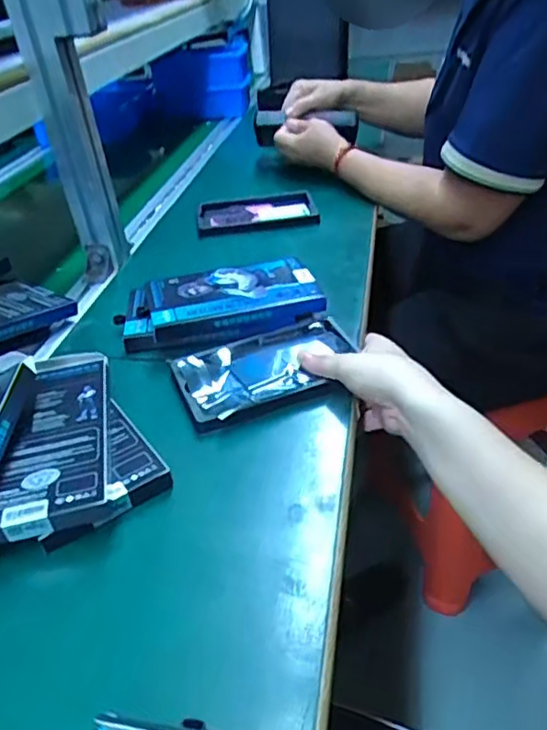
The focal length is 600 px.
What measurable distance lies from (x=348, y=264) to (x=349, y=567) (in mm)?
630

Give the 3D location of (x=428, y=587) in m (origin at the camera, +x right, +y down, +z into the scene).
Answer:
(0.283, 0.406, 1.089)

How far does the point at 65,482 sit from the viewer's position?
1.308 ft

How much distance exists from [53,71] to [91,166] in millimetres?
98

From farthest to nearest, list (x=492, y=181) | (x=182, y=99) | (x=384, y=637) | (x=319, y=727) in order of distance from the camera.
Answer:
(x=182, y=99), (x=384, y=637), (x=492, y=181), (x=319, y=727)

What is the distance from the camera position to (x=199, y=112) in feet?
4.399

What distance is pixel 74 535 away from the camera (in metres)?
0.399

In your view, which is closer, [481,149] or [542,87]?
[542,87]

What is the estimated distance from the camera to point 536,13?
50.0cm

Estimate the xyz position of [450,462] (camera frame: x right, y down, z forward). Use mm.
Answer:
(125, 69, 423)

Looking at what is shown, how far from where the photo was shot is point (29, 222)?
1.345 m

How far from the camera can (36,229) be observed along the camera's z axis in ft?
4.439

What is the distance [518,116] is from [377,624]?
2.810ft

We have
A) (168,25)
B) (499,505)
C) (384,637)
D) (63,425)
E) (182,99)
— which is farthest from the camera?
(182,99)

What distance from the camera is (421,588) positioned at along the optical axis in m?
1.091

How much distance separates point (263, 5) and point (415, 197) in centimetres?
102.0

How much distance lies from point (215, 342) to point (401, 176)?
1.248ft

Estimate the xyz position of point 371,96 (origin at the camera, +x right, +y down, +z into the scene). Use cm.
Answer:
(16.0, -43.6, 97.6)

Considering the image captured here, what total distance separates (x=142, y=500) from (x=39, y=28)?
47.3 cm

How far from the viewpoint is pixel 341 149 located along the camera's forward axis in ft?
2.849

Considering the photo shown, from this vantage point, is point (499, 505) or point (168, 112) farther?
point (168, 112)

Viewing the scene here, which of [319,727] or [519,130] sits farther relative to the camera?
[519,130]

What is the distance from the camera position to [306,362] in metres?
0.523
